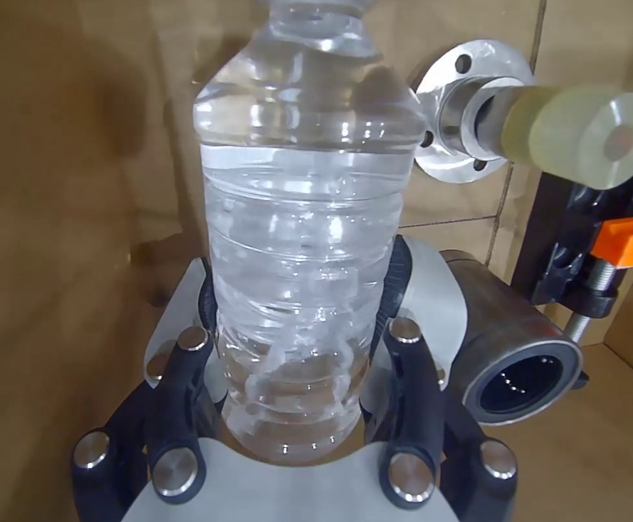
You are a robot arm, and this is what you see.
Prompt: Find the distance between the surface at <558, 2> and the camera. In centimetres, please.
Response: 12.6

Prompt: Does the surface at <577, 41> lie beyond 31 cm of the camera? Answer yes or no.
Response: no

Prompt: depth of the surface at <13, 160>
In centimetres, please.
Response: 7.9

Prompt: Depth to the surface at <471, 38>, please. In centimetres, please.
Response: 13.0

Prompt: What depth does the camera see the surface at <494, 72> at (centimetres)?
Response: 13.5

